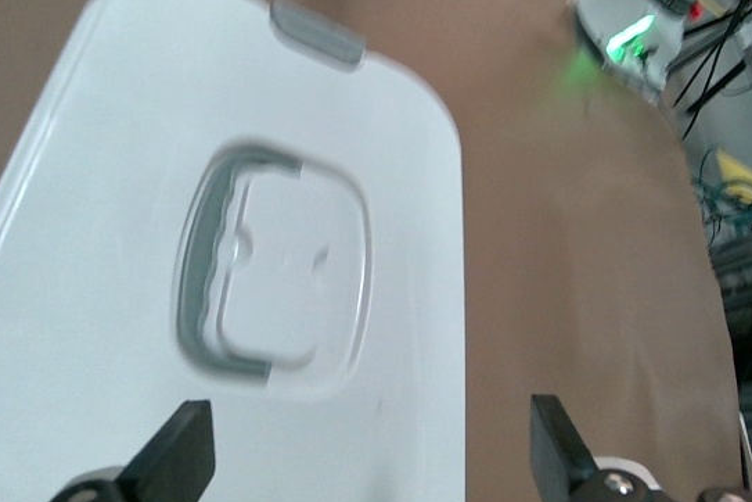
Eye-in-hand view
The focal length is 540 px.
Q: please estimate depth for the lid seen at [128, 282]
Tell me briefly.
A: Roughly 9.1 inches from the viewpoint.
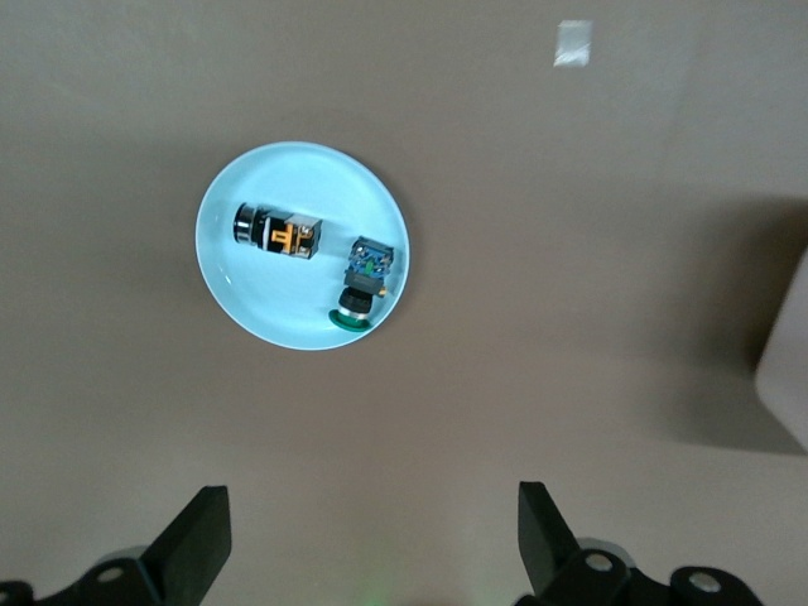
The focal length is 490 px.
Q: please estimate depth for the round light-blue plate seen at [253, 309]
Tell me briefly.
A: Roughly 17.9 inches from the viewpoint.
